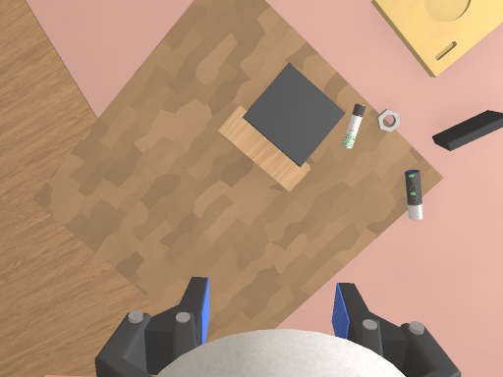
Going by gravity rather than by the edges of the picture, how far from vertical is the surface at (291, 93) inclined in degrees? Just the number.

72

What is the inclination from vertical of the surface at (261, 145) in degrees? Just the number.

90

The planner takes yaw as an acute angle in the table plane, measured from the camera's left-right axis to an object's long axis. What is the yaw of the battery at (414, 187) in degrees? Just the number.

80

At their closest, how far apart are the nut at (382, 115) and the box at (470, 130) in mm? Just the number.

37

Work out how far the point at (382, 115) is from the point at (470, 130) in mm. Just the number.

79

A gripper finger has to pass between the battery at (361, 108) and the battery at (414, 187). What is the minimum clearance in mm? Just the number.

59

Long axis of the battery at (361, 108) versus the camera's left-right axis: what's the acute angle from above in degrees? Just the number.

75

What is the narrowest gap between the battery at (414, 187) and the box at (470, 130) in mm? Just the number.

30

